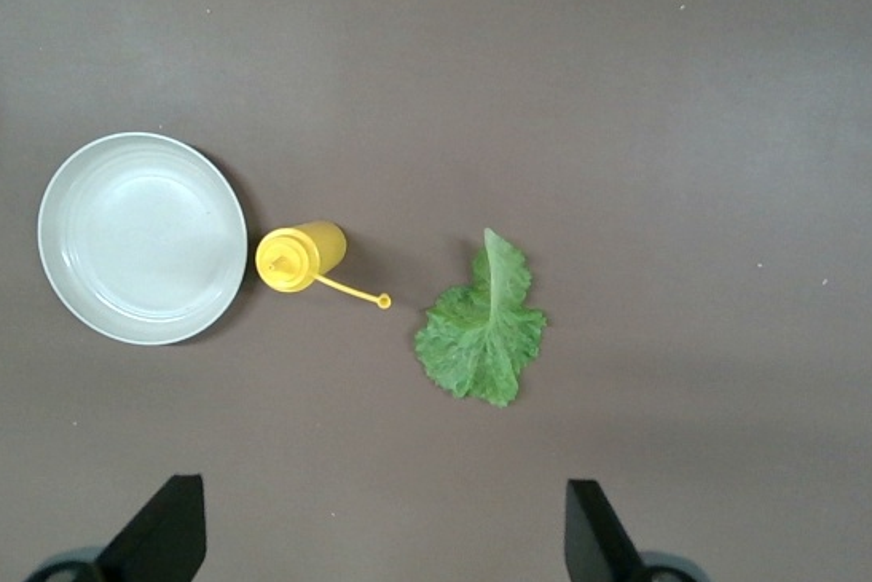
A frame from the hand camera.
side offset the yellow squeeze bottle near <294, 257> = left 0.085 meters
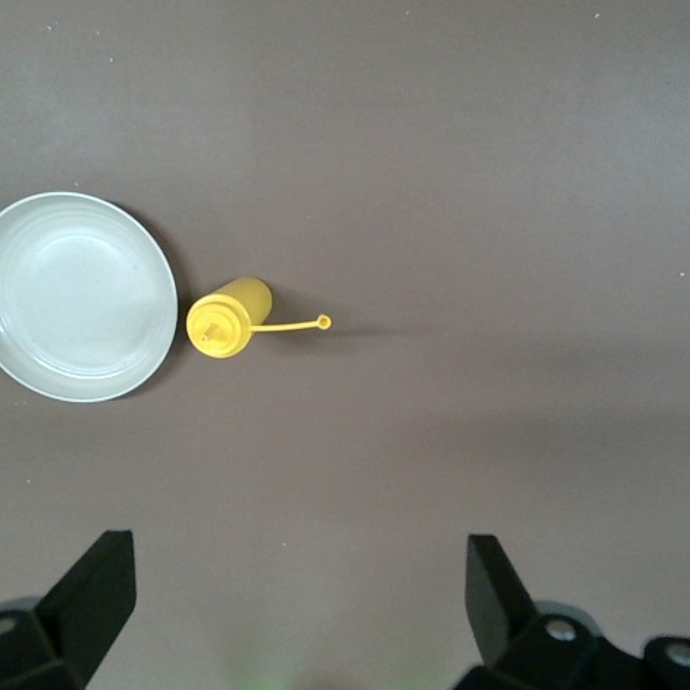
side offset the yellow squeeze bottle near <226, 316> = left 0.069 meters
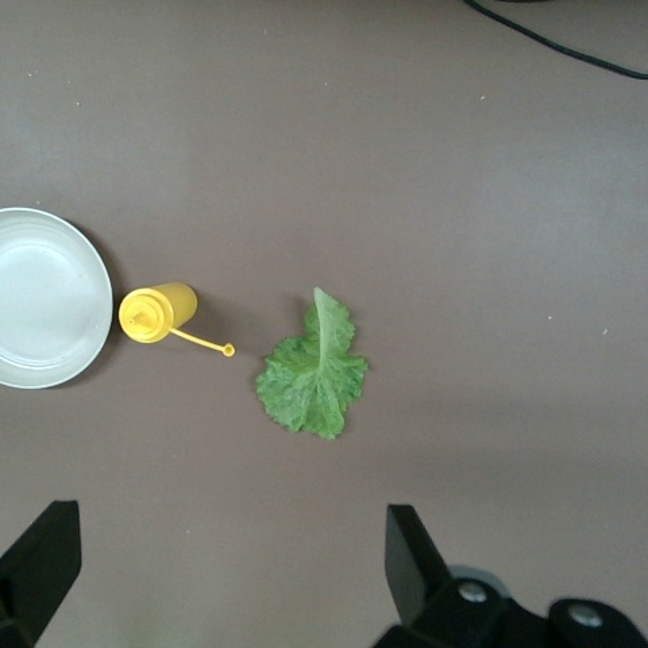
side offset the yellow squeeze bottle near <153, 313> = left 0.087 meters
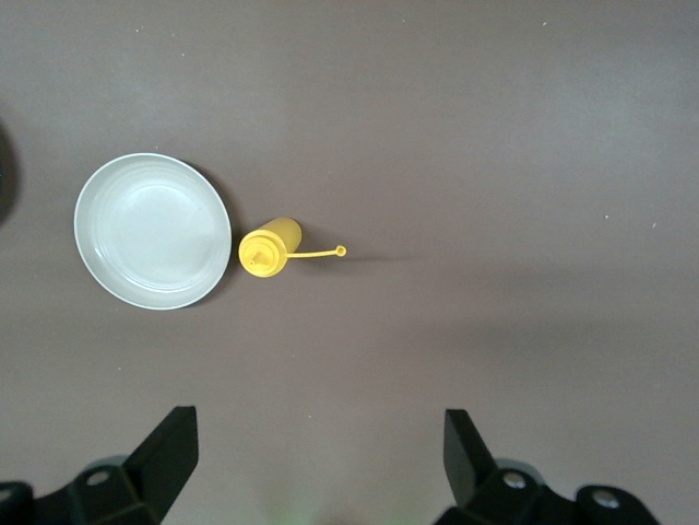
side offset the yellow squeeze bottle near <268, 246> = left 0.067 meters
